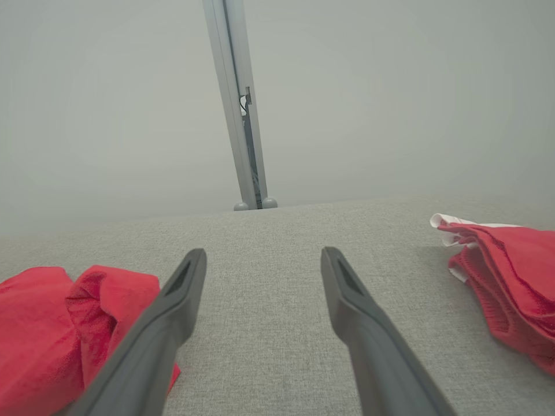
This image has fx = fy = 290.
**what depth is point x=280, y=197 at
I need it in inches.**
Roughly 29.4 in from the viewpoint.

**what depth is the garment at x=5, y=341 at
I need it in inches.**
Roughly 7.5 in from the viewpoint.

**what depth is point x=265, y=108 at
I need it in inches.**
Roughly 25.3 in from the viewpoint.

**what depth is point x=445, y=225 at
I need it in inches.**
Roughly 10.2 in from the viewpoint.

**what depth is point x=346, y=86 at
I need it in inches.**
Roughly 24.4 in from the viewpoint.

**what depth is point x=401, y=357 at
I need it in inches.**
Roughly 2.5 in from the viewpoint.

